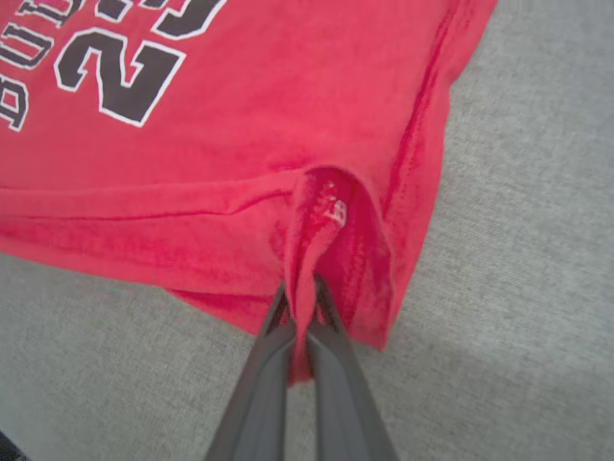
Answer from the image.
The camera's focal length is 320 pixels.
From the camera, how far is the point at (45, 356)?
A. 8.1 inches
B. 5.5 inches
B
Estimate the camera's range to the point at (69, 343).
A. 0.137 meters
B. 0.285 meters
A
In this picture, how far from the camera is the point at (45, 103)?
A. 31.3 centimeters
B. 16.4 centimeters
B
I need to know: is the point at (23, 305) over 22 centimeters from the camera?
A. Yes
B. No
B
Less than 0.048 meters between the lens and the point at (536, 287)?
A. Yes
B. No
B
